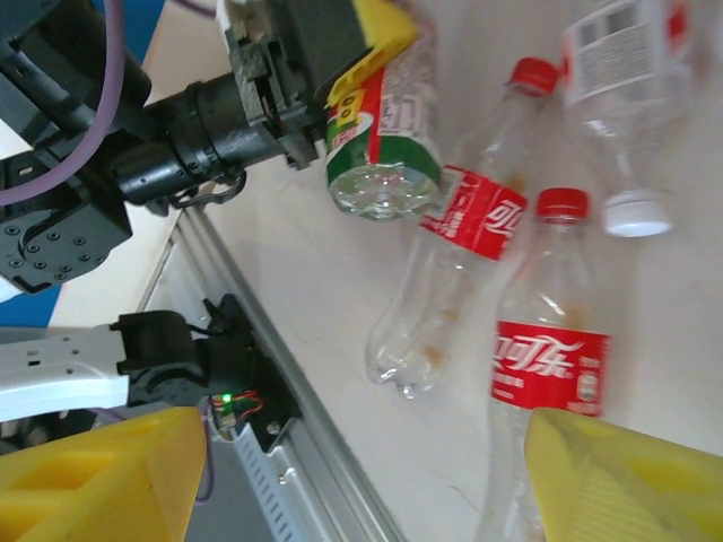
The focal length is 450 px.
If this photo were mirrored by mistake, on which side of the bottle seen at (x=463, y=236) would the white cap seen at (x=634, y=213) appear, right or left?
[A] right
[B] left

B

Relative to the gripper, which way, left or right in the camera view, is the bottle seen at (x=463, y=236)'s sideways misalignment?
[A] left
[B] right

B

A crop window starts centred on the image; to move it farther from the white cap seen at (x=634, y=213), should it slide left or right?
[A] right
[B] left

B

